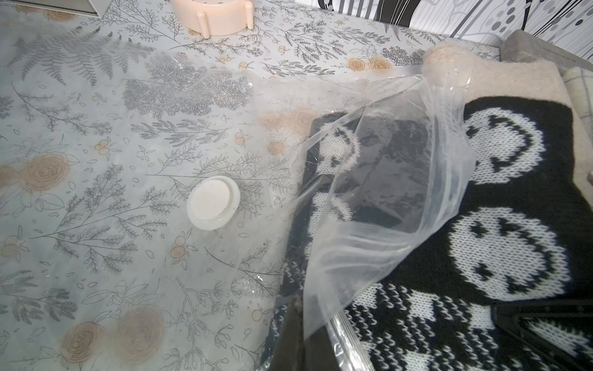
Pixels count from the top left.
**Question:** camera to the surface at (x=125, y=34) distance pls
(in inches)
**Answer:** Depth: 11.4 in.

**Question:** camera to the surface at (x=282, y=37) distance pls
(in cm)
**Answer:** 33.3 cm from the camera.

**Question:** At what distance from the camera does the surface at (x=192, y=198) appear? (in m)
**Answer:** 0.222 m.

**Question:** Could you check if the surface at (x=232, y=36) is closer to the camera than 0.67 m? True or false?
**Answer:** True.

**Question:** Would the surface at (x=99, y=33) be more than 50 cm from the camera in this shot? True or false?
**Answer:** False.

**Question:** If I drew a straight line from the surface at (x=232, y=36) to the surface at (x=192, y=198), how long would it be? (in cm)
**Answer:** Just about 24.6 cm.

